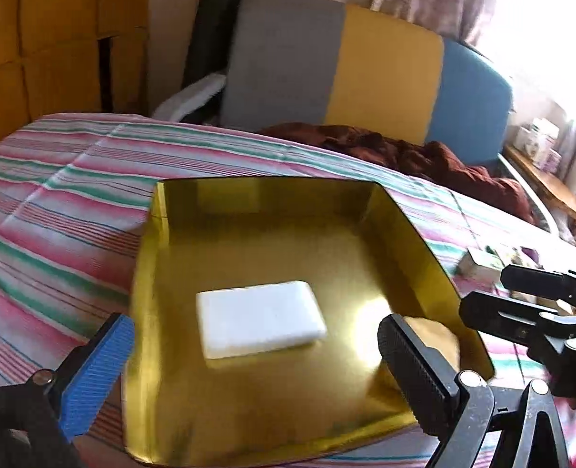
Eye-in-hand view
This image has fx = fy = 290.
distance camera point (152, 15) 38.7 inches, roughly.
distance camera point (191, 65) 38.8 inches, roughly.
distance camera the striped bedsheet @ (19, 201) 11.2 inches, roughly.
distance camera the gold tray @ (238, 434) 6.7 inches, roughly.
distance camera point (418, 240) 11.8 inches, roughly.
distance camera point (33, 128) 17.8 inches, roughly.
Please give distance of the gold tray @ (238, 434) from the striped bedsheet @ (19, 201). Close to 16.4 inches.
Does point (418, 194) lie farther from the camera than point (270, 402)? Yes
